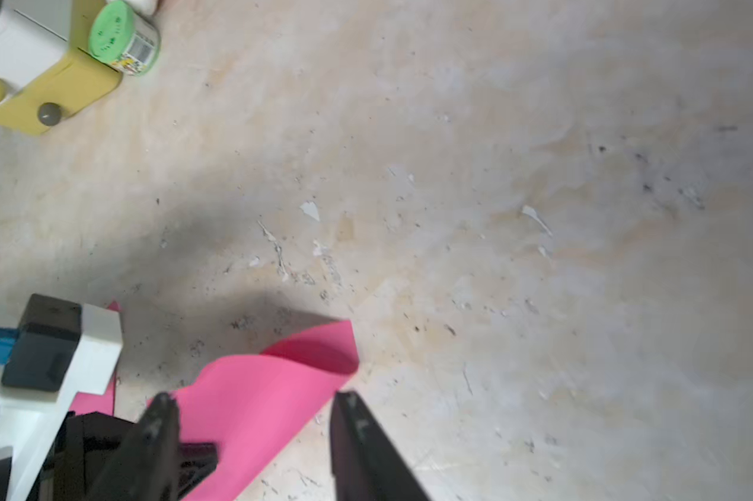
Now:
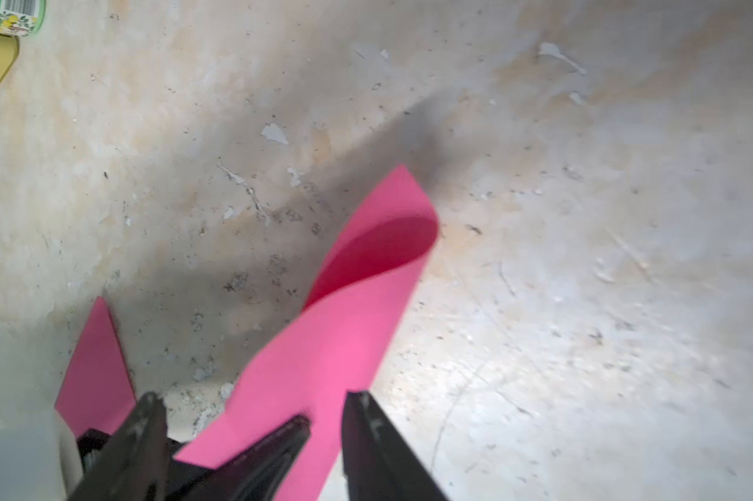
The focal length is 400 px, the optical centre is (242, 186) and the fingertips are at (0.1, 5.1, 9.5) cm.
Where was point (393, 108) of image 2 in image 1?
[408, 218]
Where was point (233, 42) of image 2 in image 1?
[298, 134]
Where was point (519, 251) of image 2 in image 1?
[481, 357]
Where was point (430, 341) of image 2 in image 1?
[395, 416]
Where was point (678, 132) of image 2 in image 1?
[610, 297]
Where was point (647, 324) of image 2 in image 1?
[569, 443]
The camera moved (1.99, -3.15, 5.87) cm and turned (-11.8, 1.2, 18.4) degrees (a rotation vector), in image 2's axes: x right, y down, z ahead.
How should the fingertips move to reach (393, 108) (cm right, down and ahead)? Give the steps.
Same point in image 1: (408, 218)
Lens distortion: small, but non-square pixels can throw off triangulation
Depth by eye ≈ 20.9 cm
Right of the camera ≈ 7.9 cm
Down from the camera ≈ -3.8 cm
Offset = (right, down, depth) - fingertips = (7.9, -3.8, 20.9) - (0.1, 5.1, 9.5) = (7.8, -8.9, 11.4) cm
If I closed now, would that point be between the fingertips? no
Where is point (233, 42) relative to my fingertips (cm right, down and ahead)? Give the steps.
Same point in image 1: (298, 134)
Lens distortion: small
Without the rotation = (298, 134) rotated by (11.8, -1.2, -18.4) degrees = (259, 33)
Disparity in x = 259 - 233 = 26 px
Pixels from centre = 259 - 242 = 17 px
Depth = (focal length * move right - pixels from centre * move ahead) / disparity = (400 * 1.99 - 17 * 5.87) / 26 = (796 - 99.79) / 26 = 696.21 / 26 = 26.8 cm
Right of the camera ≈ -0.6 cm
Down from the camera ≈ -9.0 cm
Offset = (right, down, depth) - fingertips = (-0.6, -9.0, 26.8) - (0.1, 5.1, 9.5) = (-0.7, -14.1, 17.3) cm
If I closed now, would that point be between the fingertips? no
